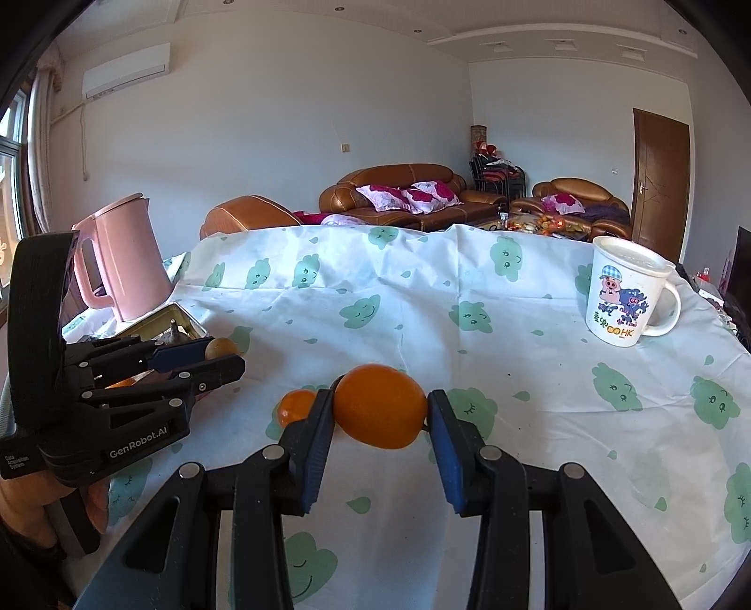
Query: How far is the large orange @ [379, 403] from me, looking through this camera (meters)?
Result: 0.106 m
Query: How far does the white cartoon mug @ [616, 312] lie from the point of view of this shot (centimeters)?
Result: 21.6 cm
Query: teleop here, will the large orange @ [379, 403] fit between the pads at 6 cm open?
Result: Yes
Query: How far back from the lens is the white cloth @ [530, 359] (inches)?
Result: 9.1 in
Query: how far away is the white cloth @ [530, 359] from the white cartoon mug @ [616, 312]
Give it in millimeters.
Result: 111 mm
